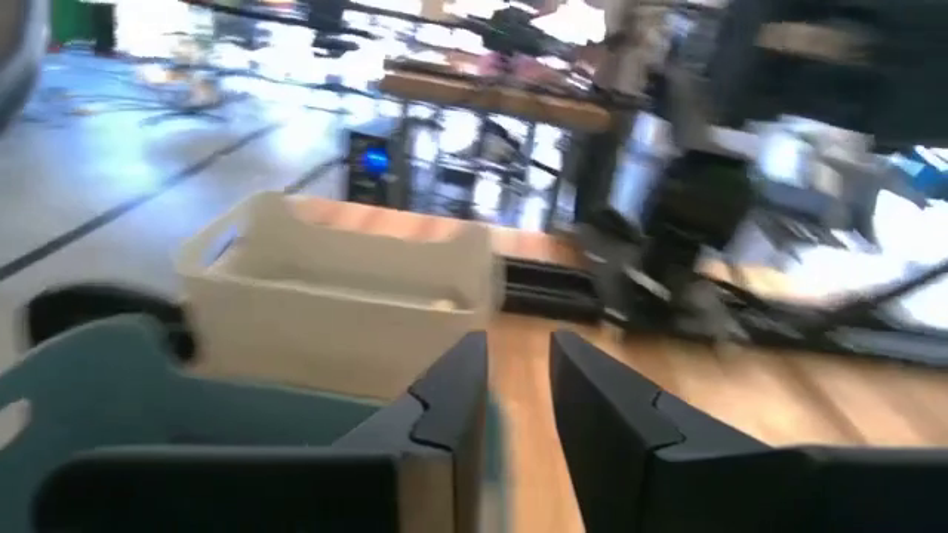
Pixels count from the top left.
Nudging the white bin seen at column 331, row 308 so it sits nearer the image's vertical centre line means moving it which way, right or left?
Right.
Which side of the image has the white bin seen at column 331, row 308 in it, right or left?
Left.
